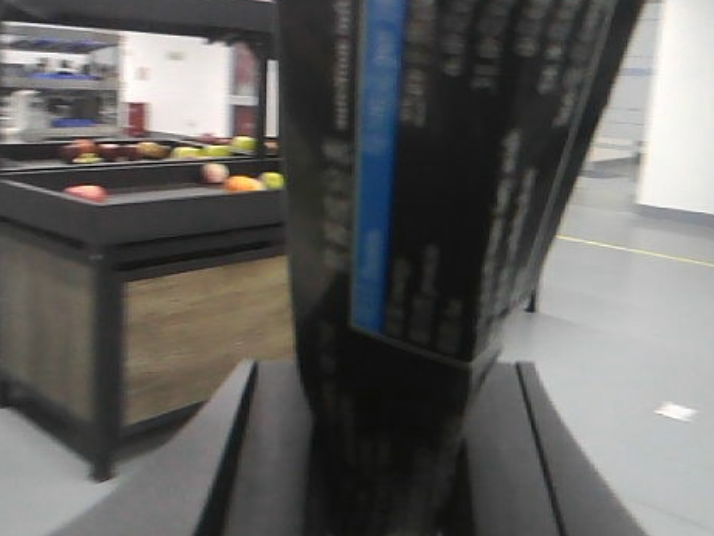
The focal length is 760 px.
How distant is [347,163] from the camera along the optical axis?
0.222 ft

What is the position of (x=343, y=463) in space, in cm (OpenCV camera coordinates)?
(-0.2, 2.3, 9.3)

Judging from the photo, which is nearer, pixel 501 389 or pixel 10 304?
pixel 501 389

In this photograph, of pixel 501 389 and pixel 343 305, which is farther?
pixel 501 389

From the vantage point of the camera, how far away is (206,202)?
2.07 meters

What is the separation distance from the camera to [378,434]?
8.7 cm

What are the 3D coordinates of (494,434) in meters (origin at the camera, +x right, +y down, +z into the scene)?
(0.017, 0.021, 0.095)

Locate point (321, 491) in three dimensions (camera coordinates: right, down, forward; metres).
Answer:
(-0.004, 0.027, 0.094)

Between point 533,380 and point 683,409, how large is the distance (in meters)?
2.77

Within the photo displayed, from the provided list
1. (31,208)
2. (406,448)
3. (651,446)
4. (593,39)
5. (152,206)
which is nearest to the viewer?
(593,39)

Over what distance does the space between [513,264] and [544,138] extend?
0.01 metres

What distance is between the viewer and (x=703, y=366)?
302.9 centimetres

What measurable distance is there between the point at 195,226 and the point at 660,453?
1505mm

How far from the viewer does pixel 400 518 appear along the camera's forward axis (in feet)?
0.32

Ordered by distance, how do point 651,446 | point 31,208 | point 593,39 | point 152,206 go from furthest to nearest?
point 651,446, point 31,208, point 152,206, point 593,39

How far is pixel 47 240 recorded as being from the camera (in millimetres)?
2091

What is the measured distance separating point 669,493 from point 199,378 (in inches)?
52.34

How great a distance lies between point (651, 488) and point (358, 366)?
2238 millimetres

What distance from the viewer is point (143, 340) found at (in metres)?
2.07

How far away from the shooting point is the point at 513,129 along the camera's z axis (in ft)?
0.20

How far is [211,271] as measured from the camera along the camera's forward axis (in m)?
2.18

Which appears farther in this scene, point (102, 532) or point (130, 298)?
point (130, 298)
